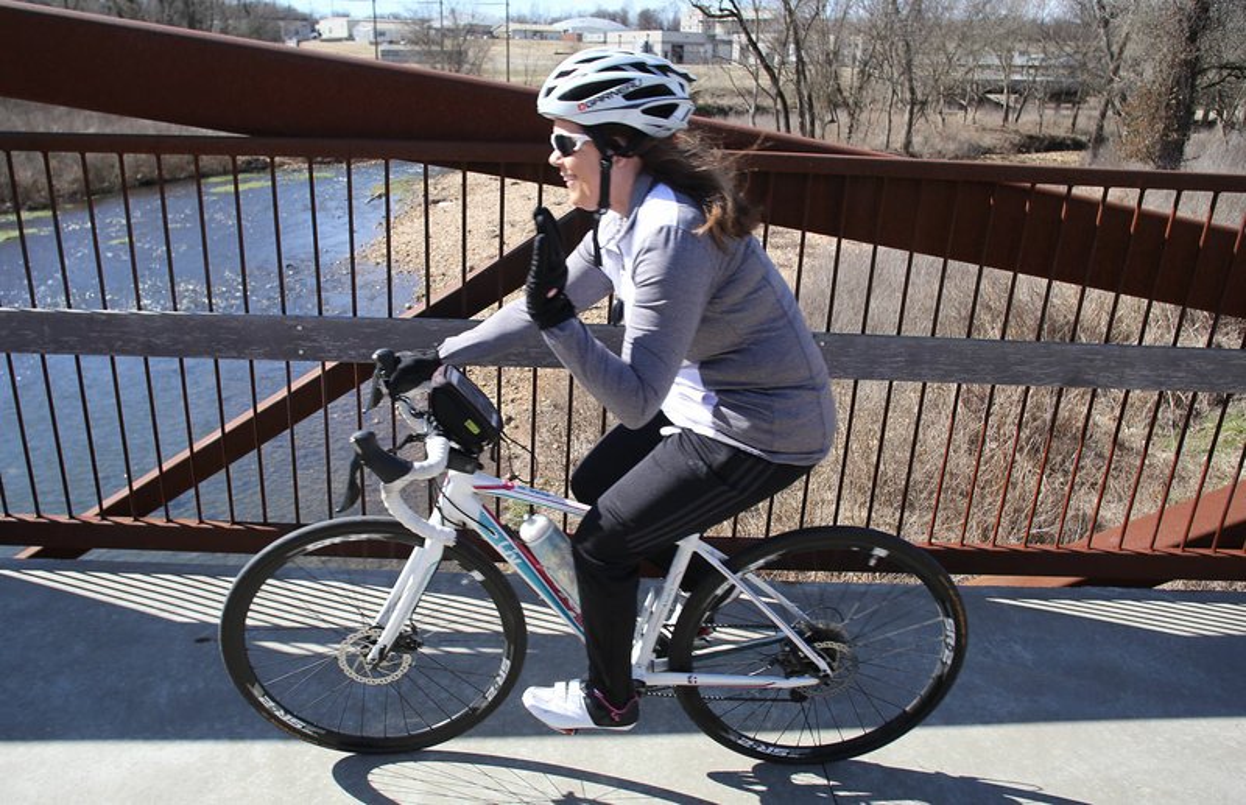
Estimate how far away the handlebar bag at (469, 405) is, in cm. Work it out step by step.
Edges: (436, 372), (494, 443)
Physical span ≈ 22.7 cm
Span in the image = √((494 − 436)² + (443 − 372)²) = 92 px
Focal length ≈ 1020 px
Distance from the camera = focal length × physical span / span in the image = 1020 × 22.7 / 92 = 251.7 cm
